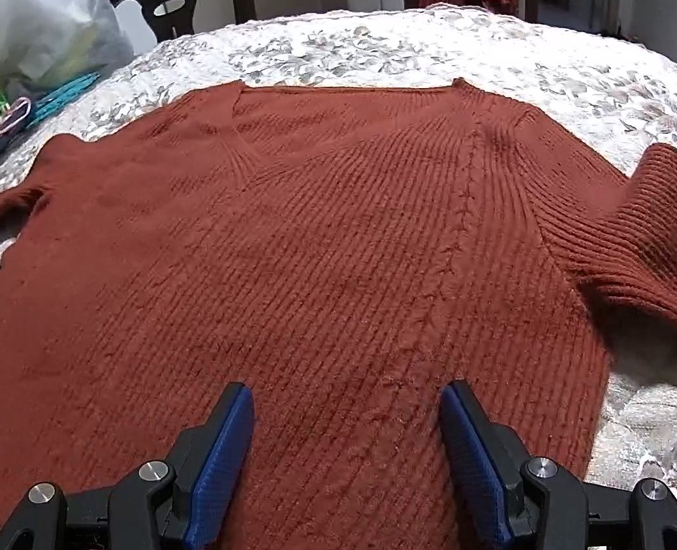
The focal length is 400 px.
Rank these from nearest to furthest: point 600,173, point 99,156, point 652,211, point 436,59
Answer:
point 652,211 < point 600,173 < point 99,156 < point 436,59

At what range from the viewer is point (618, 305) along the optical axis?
0.120m

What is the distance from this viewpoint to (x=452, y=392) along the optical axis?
10.7 centimetres

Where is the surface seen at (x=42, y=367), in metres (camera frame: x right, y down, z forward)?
(-0.134, 0.040, 0.142)

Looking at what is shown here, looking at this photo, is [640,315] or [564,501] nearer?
[564,501]

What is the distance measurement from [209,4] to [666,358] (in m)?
0.941

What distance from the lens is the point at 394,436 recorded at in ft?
0.360

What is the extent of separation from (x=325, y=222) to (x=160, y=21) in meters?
0.863

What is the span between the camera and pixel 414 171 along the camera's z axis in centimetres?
19.6

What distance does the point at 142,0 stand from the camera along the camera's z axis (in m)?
0.674

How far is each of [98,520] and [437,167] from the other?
19.8cm

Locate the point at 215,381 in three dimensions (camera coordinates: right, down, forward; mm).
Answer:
(-42, 36, 129)

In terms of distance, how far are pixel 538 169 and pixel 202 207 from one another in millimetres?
176

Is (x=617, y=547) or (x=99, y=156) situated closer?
(x=617, y=547)

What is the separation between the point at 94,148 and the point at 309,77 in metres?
0.199

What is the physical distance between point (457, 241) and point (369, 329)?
54 mm

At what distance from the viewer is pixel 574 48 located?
0.354 metres

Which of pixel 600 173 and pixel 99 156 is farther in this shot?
pixel 99 156

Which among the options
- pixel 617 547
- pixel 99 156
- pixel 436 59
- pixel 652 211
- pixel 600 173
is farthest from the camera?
pixel 436 59

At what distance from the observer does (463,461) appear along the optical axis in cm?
9.0

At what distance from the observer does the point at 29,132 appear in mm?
460

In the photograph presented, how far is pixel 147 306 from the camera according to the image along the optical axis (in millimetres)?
158

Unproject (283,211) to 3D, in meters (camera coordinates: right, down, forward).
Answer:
(-0.026, -0.030, 0.187)
